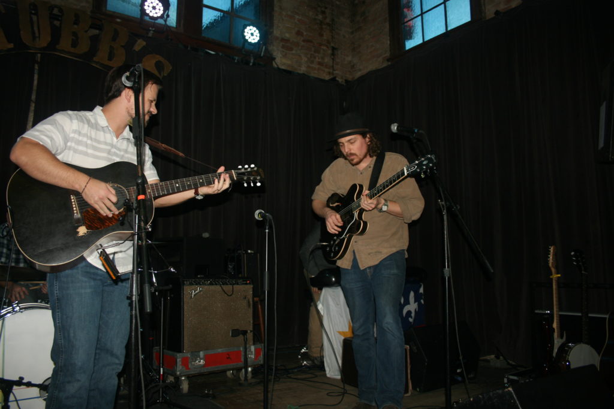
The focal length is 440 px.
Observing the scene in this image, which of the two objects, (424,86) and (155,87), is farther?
(424,86)

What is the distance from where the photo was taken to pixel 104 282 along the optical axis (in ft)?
6.95

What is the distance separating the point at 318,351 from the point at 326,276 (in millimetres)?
1025

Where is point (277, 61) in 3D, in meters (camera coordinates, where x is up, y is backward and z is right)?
(2.15, -6.60, -0.44)

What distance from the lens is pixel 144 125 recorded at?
6.63ft

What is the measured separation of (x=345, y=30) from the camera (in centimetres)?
735

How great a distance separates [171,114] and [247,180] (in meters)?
3.08

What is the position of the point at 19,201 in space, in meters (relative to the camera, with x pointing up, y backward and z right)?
(0.01, -2.03, -1.32)

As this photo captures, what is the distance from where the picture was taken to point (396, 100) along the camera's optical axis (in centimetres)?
600

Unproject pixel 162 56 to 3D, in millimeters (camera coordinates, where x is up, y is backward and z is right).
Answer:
(1805, -5371, -1757)

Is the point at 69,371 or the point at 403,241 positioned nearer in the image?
the point at 69,371

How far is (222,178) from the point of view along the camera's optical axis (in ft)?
8.54

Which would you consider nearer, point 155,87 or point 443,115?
point 155,87

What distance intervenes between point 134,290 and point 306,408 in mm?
1981

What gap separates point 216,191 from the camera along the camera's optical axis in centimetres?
262

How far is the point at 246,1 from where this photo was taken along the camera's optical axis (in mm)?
6562

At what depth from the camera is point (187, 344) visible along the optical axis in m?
3.88

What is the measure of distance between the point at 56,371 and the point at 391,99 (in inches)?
205

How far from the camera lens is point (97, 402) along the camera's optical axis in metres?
2.09

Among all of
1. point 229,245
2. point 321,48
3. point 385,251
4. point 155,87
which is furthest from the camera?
point 321,48

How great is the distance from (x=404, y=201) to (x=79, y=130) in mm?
1982

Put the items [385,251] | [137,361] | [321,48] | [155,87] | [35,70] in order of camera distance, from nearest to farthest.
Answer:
[137,361] < [155,87] < [385,251] < [35,70] < [321,48]

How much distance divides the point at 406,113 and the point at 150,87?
4.18 metres
